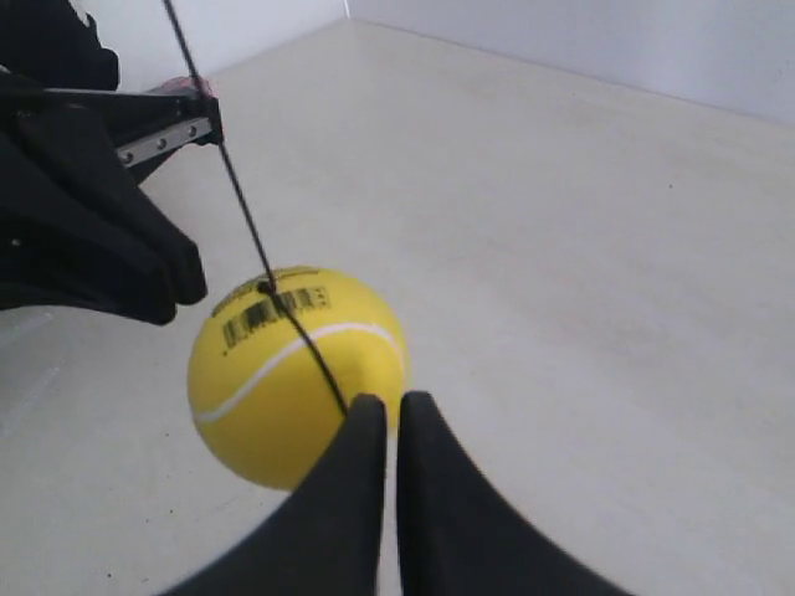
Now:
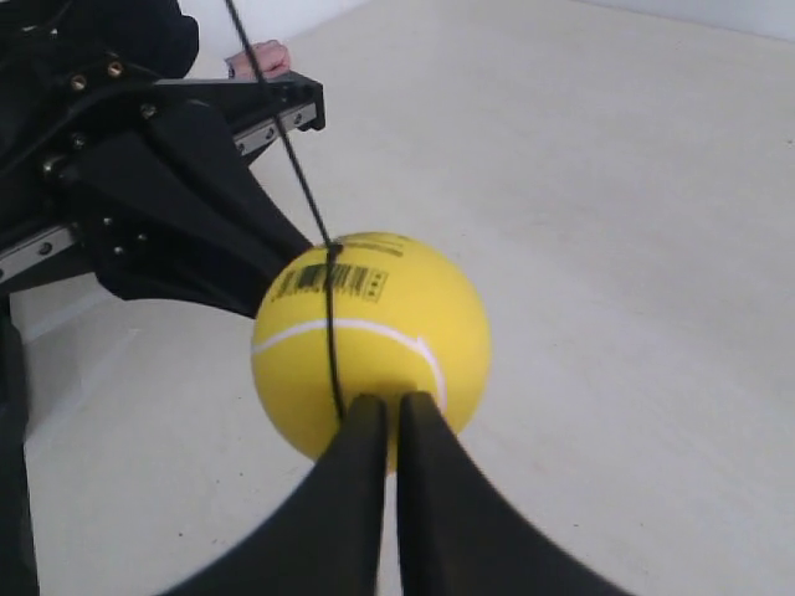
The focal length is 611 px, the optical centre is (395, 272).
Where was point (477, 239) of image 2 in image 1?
[401, 274]
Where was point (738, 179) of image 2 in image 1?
[629, 220]
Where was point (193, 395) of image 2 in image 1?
[118, 434]
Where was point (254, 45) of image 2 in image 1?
[175, 79]
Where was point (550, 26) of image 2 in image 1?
[464, 74]
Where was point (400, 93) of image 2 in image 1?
[324, 132]
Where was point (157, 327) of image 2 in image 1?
[77, 366]
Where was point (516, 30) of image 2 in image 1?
[432, 76]
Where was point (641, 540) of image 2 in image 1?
hidden
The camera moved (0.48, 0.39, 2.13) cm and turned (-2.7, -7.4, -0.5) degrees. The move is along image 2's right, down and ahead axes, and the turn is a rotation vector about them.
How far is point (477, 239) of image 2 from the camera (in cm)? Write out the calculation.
Same point in image 1: (401, 274)
Lens distortion: small
With the camera's turn undone = (401, 274) rotated by (2.7, 7.4, 0.5) degrees = (481, 245)
Shift in y = 245 - 239 = 6 px, too small to triangulate
Depth ≈ 44.9 cm
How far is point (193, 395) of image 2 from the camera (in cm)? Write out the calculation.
Same point in image 1: (118, 434)
Lens distortion: small
With the camera's turn undone = (118, 434) rotated by (2.7, 7.4, 0.5) degrees = (210, 395)
Shift in x = 210 - 193 = 17 px
Pixels from centre = 210 - 395 = -185 px
Depth = (focal length * move right - pixels from centre * move ahead) / shift = (611 * 0.48 - (-185) * 2.13) / 17 = (293.28 - (-394.05)) / 17 = 687.33 / 17 = 40.4 cm
